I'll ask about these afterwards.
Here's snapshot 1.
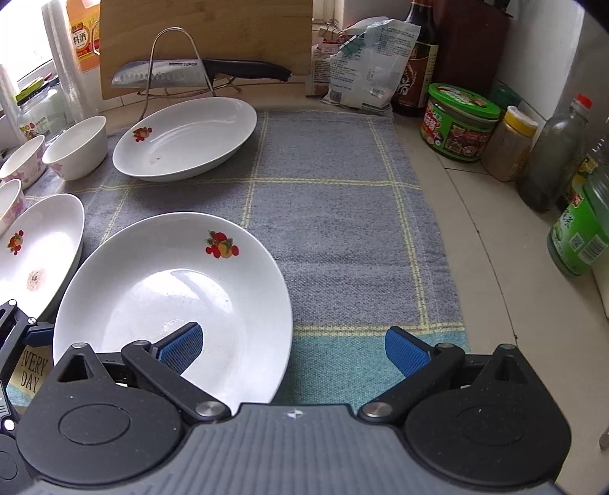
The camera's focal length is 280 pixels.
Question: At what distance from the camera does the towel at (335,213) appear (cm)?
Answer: 25.1 cm.

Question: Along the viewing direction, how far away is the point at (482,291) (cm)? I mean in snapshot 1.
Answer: 20.8 cm.

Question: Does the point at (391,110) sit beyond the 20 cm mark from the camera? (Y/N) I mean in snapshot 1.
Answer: Y.

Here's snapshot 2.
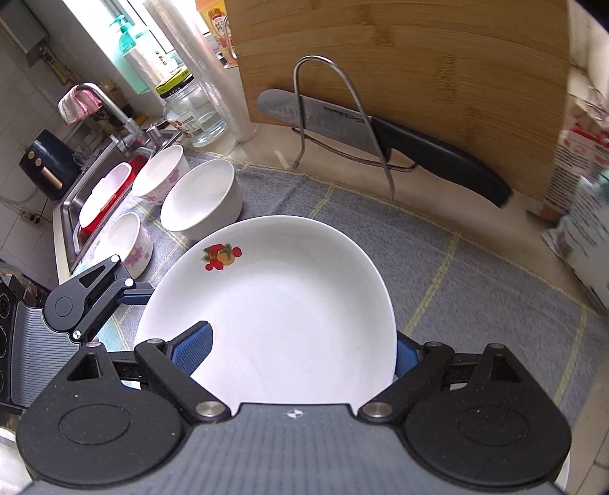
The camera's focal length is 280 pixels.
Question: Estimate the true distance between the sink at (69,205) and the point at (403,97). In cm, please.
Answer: 118.5 cm.

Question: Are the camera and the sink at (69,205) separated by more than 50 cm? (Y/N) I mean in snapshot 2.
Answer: Y.

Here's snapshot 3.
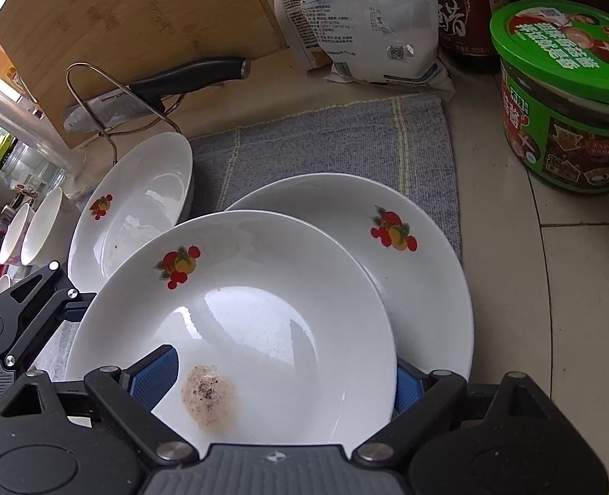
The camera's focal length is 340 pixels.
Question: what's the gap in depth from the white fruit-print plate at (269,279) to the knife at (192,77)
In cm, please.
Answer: 9.6 cm.

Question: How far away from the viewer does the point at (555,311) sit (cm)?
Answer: 13.5 cm.

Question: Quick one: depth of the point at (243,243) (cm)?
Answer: 16.7 cm.

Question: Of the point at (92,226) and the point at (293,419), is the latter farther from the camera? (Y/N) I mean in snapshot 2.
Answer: N.

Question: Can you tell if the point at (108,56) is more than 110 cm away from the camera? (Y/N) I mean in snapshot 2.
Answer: N.

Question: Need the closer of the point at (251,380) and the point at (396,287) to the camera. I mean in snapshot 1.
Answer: The point at (251,380).

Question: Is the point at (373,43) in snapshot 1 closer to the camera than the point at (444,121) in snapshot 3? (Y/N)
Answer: N.

